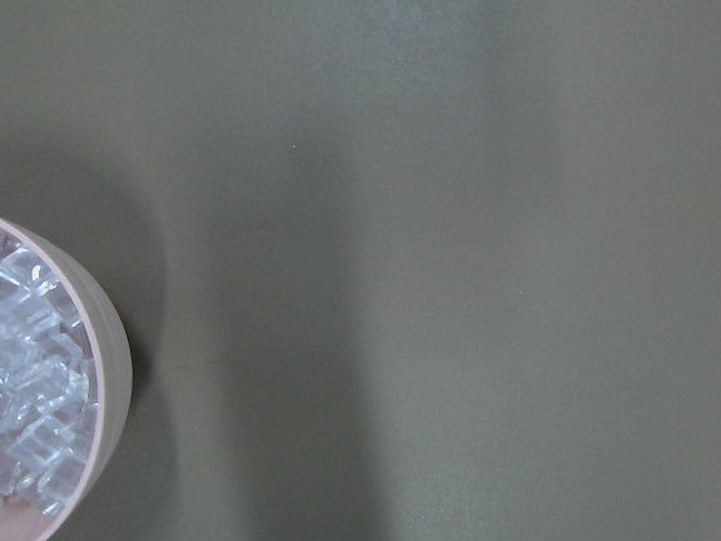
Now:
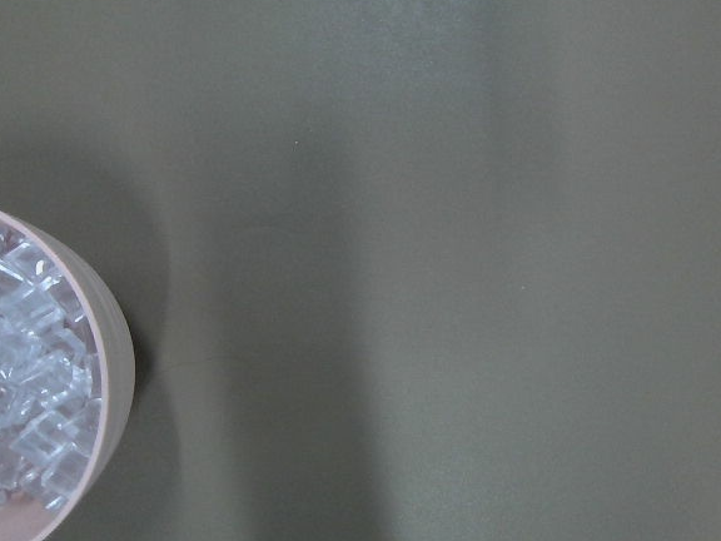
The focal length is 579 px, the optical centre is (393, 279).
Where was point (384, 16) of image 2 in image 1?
[382, 20]
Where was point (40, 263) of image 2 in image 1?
[37, 268]
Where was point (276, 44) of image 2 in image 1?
[273, 48]
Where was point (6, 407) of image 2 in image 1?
[3, 413]
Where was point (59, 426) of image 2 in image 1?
[56, 431]
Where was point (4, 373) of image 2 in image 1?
[0, 379]
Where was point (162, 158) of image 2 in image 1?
[159, 162]
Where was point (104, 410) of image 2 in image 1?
[101, 416]
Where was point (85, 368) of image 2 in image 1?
[82, 373]
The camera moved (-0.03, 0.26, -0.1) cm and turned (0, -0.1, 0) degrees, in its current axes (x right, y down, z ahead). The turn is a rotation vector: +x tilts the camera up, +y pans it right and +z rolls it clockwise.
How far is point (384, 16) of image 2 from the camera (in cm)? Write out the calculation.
Same point in image 1: (382, 20)
Lens distortion: small
Corrected for the turn = (382, 20) rotated by (0, 0.1, 0) degrees = (383, 20)
Parallax in y = 20 − 16 = 4 px, too small to triangulate
Depth by eye ≈ 37.4 cm
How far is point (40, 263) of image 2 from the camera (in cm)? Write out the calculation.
Same point in image 1: (37, 268)
Lens distortion: small
Corrected for the turn = (37, 268) rotated by (0, 0.1, 0) degrees = (38, 268)
Parallax in y = 268 − 263 = 5 px, too small to triangulate
Depth by eye ≈ 31.7 cm
